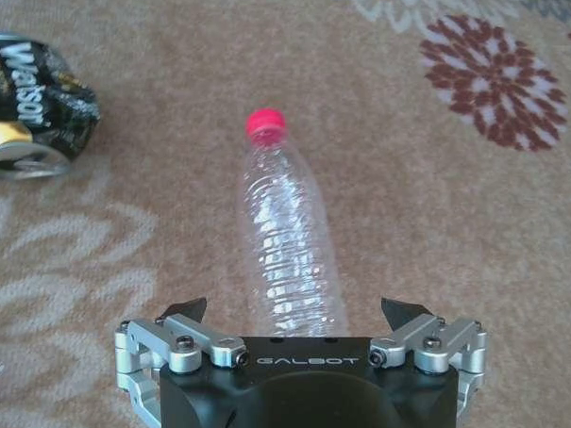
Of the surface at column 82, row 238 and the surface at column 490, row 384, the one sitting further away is the surface at column 490, row 384.
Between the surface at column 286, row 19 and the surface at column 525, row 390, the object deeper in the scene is the surface at column 286, row 19.
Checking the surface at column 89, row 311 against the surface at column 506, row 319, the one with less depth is the surface at column 89, row 311.
